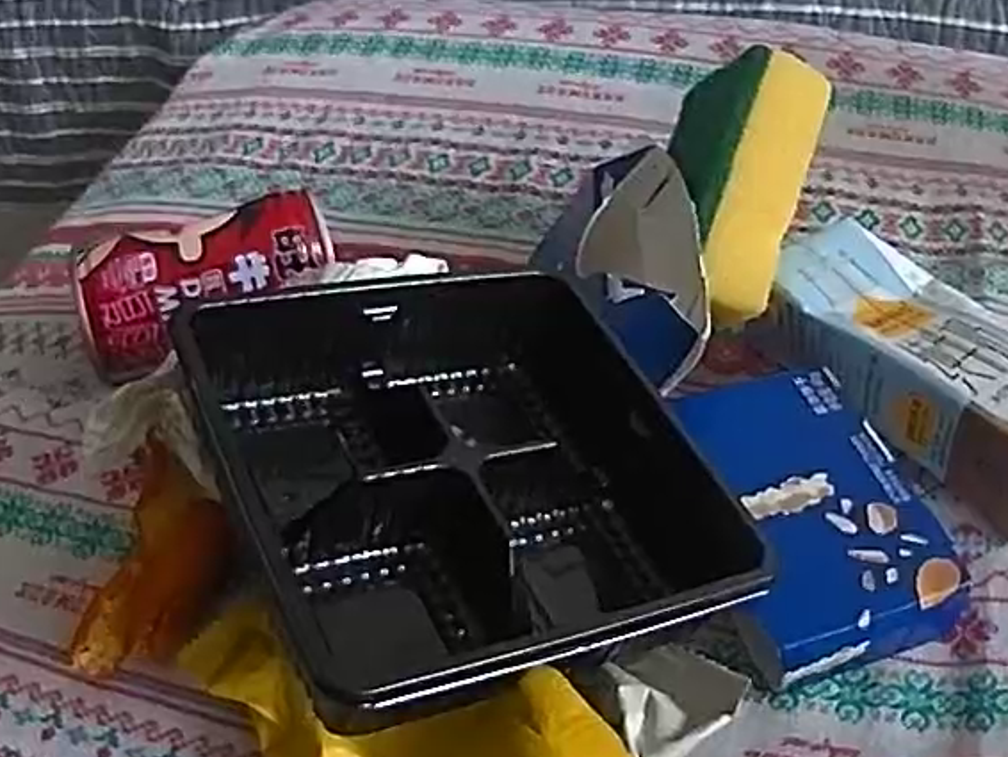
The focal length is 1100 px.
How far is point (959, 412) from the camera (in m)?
0.294
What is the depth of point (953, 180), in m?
0.430
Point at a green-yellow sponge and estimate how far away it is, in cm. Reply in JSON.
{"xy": [750, 120], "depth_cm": 31.8}
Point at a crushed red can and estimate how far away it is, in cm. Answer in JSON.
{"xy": [127, 273], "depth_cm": 32.3}
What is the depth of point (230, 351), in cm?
25.6
